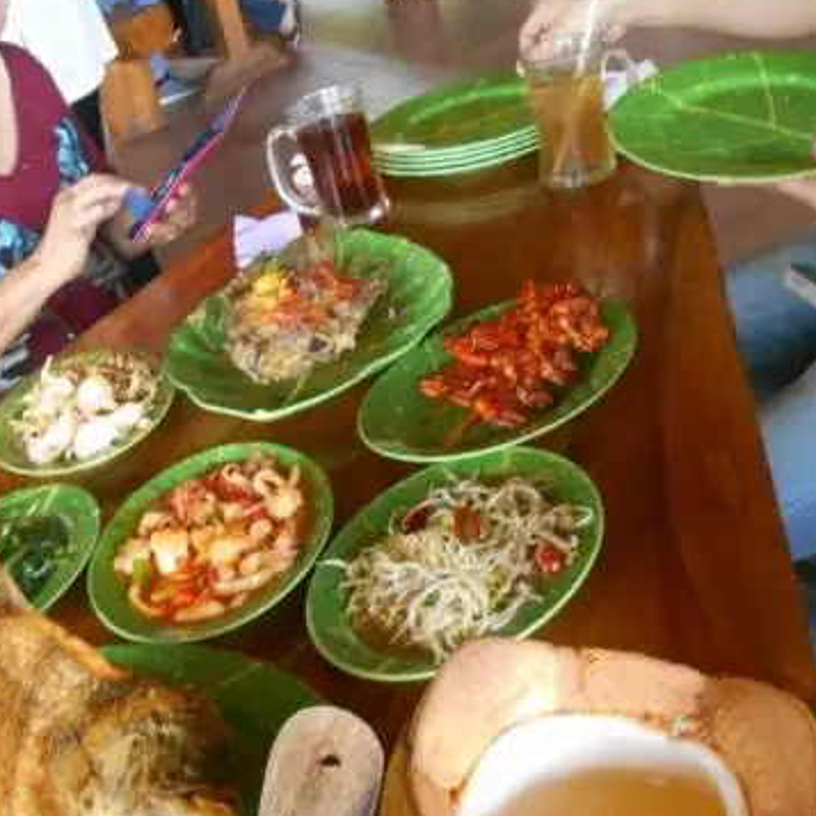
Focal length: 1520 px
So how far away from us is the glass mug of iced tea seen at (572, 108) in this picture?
1.15 m.
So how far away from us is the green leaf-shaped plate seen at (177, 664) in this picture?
0.79 m.
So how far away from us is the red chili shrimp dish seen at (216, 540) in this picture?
0.88 m.
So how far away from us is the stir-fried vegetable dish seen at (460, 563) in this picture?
0.79 m.
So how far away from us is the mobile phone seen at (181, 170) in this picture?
1.23 m.
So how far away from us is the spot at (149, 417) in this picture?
1.05 m.
